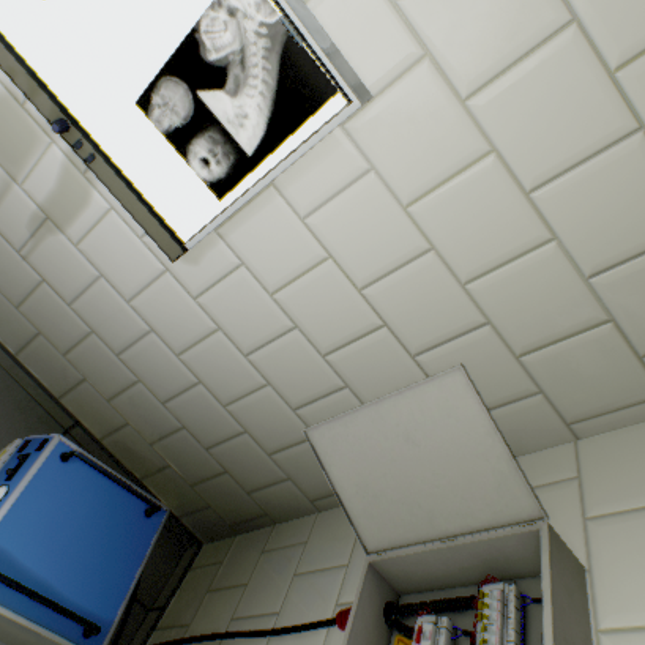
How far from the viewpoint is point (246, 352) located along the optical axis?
1.67 metres

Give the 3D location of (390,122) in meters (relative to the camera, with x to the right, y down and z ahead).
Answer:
(0.16, -0.46, 1.11)

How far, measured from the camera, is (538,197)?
1095 millimetres

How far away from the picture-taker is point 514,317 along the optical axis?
1279mm

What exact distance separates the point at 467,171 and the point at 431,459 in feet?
2.22

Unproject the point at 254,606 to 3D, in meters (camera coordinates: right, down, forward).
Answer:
(-0.23, 0.95, 1.83)

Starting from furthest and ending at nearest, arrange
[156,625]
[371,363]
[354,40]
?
[156,625] > [371,363] > [354,40]

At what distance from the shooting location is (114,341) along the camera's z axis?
6.13ft

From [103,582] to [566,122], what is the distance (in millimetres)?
1685

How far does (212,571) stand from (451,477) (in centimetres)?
142

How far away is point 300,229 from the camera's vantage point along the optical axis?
134 cm

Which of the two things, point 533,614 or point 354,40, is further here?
point 533,614

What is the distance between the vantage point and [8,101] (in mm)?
1431

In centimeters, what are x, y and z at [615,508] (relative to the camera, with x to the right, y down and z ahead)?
(67, 42, 120)

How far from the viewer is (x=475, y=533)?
1.20 meters

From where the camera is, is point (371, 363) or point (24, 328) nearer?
point (371, 363)

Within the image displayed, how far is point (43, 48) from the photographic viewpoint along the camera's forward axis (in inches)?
46.6

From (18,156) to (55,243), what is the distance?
297mm

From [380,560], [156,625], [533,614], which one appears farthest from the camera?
[156,625]

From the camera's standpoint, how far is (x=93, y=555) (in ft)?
5.01

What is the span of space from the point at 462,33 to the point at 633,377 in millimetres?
916

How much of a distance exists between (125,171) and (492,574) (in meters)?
1.35

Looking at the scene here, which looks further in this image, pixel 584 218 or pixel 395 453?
pixel 395 453
